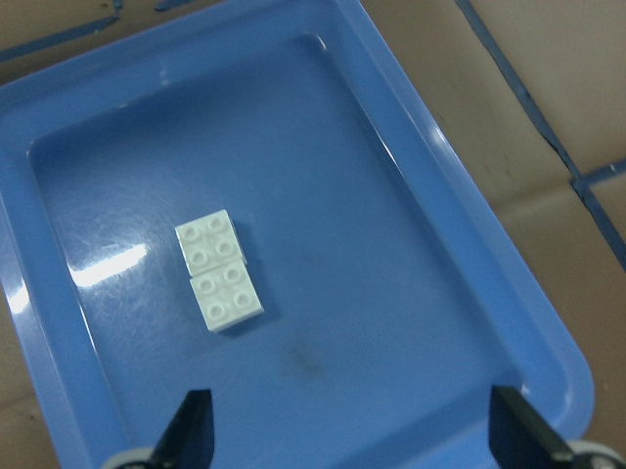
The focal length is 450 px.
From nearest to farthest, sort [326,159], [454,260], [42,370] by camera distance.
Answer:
1. [42,370]
2. [454,260]
3. [326,159]

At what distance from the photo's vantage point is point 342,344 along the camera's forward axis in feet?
0.884

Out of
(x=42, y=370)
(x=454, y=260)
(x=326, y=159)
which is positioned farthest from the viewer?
(x=326, y=159)

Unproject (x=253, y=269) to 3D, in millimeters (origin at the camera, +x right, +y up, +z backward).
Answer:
(-38, -22, -282)

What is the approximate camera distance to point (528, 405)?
0.423 feet

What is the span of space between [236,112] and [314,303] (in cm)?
14.1

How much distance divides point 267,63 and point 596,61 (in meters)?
0.238

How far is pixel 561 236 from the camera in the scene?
290mm

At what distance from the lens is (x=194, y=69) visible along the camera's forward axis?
318 millimetres

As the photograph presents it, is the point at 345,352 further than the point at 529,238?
No

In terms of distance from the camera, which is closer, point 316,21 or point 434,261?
point 434,261

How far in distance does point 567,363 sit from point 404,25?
252mm

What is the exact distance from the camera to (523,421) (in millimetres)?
121

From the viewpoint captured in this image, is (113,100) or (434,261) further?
(113,100)

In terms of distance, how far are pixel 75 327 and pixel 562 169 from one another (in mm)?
323

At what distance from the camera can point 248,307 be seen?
0.844 ft

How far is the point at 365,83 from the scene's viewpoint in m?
0.305

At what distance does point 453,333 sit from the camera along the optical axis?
0.272 meters

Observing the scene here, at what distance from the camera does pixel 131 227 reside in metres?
0.289

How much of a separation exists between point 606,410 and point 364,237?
0.562 feet

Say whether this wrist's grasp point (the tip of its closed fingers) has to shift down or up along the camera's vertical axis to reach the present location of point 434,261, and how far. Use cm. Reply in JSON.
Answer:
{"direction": "up", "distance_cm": 4.1}

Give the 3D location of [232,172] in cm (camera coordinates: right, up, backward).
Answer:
(-5.5, 4.1, -30.0)

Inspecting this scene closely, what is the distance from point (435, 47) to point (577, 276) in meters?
0.185

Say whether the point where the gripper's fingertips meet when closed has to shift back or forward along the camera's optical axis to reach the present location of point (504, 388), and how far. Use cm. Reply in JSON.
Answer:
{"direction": "back", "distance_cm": 2.0}

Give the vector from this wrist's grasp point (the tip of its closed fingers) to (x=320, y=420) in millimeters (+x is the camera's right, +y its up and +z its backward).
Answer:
(-9, -48, -98)

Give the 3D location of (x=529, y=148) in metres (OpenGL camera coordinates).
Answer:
(0.145, 0.059, -0.308)

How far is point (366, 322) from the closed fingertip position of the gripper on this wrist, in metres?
0.115
